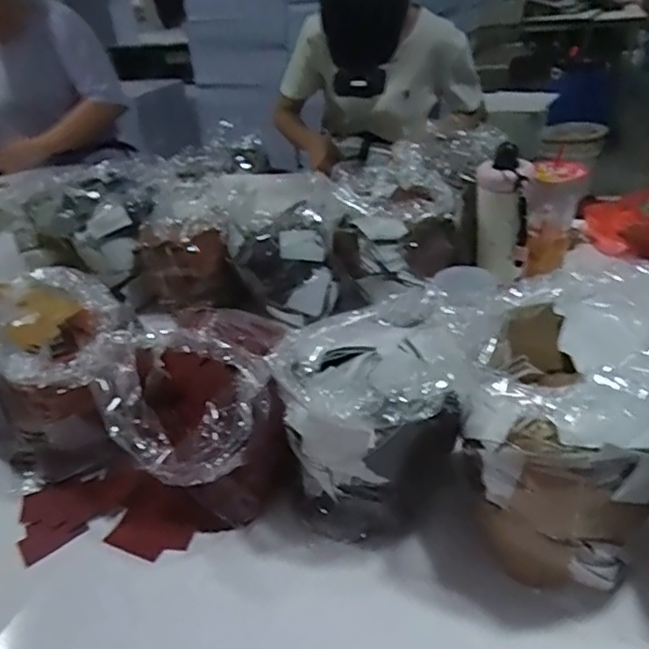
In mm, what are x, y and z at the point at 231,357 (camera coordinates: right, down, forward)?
(-99, 35, 636)

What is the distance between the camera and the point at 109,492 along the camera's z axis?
26.63 inches

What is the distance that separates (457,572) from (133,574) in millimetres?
313

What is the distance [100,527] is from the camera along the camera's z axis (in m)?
0.64

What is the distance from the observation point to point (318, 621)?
53.6 cm

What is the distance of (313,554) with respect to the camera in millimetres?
582

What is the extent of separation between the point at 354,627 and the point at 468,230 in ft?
2.19

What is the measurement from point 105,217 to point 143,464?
0.63m

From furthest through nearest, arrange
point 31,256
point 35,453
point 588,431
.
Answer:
1. point 31,256
2. point 35,453
3. point 588,431

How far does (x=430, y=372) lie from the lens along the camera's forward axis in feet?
1.77

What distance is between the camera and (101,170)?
1192 mm

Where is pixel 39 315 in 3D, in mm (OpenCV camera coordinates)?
(-394, -13, 835)

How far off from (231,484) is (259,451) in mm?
46

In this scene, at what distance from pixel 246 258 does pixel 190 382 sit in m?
0.33

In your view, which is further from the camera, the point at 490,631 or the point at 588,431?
the point at 490,631

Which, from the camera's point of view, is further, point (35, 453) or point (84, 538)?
point (35, 453)

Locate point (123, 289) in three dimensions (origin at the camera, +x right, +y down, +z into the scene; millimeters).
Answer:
(-368, -63, 1104)

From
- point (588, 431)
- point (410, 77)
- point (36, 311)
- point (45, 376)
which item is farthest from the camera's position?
point (410, 77)

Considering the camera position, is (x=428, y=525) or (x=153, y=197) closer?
(x=428, y=525)

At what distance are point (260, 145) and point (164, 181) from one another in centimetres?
83.5

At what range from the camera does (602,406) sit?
44.8 centimetres

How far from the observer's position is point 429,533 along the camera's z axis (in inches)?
23.06

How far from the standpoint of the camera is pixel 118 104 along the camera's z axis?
77.70 inches
